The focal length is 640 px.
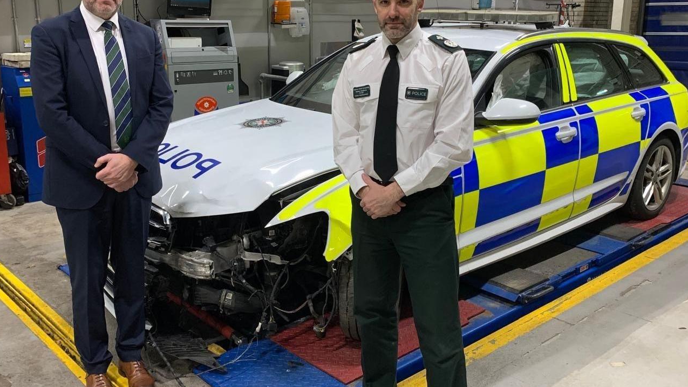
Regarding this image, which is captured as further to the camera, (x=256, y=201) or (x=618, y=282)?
(x=618, y=282)

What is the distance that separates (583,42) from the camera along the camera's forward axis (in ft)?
13.7

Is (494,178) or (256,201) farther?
(494,178)

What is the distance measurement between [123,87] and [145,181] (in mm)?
394

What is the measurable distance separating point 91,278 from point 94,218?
268mm

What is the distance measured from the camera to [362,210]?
92.2 inches

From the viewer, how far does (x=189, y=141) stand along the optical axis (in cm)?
341

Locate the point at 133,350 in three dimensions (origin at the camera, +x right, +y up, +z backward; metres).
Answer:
(-0.94, -0.69, -2.85)

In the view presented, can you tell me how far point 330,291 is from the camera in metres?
3.14

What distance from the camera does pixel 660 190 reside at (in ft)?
16.3

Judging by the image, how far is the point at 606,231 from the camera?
15.4ft

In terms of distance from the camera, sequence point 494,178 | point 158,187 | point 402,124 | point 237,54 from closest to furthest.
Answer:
point 402,124, point 158,187, point 494,178, point 237,54

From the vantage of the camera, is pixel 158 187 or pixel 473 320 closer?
pixel 158 187

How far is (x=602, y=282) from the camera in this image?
4038 mm

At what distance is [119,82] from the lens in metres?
2.53

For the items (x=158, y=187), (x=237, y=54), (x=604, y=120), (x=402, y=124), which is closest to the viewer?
(x=402, y=124)

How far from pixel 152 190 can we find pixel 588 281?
9.10ft

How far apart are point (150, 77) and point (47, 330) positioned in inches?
64.3

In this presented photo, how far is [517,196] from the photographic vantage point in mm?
3483

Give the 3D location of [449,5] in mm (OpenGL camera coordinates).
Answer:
(1820, 3251, -11027)

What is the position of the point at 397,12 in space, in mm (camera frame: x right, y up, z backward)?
(178, 604, -2128)

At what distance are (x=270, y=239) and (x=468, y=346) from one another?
1.17m

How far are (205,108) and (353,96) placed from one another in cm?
512
